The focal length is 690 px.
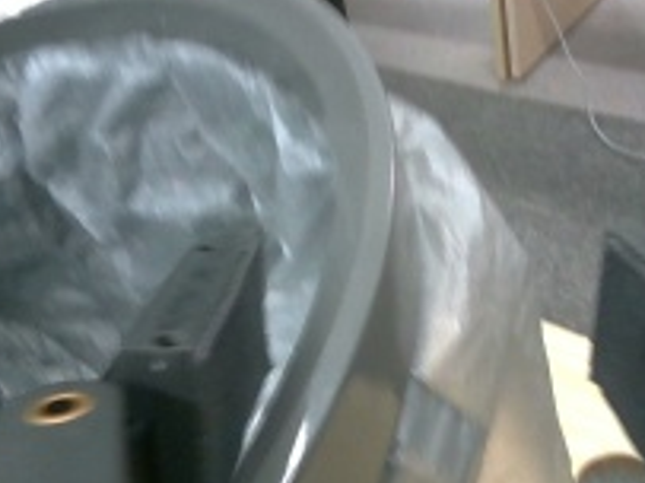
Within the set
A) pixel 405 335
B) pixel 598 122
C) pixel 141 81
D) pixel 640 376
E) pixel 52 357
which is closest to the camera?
pixel 640 376

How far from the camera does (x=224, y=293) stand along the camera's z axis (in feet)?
0.273

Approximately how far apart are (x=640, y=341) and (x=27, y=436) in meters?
0.073

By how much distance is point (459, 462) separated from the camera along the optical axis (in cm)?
11.6

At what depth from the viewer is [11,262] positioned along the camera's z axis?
271mm

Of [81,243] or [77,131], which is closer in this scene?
[77,131]

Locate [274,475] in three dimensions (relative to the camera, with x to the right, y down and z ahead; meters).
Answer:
(-0.005, 0.026, 0.079)

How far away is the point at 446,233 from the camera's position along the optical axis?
13.8 cm

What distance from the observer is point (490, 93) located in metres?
1.747

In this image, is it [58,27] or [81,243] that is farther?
[81,243]

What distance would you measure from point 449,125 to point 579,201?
0.424 m

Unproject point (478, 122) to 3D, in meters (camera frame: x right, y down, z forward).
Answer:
(0.384, -0.292, 1.670)

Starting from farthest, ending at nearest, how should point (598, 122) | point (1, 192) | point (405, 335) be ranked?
point (598, 122), point (1, 192), point (405, 335)

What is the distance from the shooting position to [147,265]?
0.244 meters

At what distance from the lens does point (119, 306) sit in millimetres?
268

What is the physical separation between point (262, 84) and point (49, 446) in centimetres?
13.2

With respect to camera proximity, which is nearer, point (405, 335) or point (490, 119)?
point (405, 335)

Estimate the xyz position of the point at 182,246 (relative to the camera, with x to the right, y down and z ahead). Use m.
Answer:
(-0.045, 0.001, 0.229)

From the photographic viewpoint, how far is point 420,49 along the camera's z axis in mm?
1989

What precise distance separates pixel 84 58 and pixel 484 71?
1.730 meters

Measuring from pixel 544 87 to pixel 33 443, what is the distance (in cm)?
179.9

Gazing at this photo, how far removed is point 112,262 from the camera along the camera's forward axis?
0.834ft

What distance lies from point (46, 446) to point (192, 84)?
155 millimetres
